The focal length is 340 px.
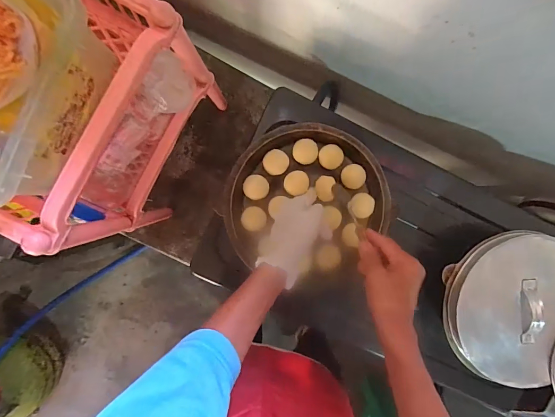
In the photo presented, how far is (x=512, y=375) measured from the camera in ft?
1.782

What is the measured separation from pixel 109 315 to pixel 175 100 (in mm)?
942

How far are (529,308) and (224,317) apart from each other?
0.486m

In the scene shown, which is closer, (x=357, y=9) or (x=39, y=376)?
(x=357, y=9)

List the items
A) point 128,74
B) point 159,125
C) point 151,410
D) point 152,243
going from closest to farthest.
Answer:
point 151,410, point 128,74, point 159,125, point 152,243

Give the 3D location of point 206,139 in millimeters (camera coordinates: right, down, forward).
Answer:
(-143, -142, 708)

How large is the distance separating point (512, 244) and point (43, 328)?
4.101ft

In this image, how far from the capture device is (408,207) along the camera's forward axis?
616 mm

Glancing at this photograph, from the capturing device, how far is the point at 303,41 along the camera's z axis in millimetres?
652

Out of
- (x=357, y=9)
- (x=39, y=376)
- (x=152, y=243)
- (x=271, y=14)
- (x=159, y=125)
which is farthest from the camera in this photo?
(x=39, y=376)

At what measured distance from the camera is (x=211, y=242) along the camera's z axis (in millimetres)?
629

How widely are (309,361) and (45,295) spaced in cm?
84.2

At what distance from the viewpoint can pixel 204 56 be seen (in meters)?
0.714

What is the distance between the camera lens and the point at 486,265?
1.706 feet

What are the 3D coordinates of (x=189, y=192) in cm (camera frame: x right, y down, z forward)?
(-18.4, -3.5, 74.0)

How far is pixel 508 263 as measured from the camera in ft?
1.702

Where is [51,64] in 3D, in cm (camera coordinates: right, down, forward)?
(-19.2, -12.3, 30.7)

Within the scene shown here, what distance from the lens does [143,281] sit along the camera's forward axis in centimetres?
116.4

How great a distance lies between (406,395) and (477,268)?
269 millimetres

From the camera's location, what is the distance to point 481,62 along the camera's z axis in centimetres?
46.4

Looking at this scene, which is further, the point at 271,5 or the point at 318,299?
the point at 318,299

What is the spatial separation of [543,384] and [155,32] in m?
0.760

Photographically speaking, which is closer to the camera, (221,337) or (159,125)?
(221,337)
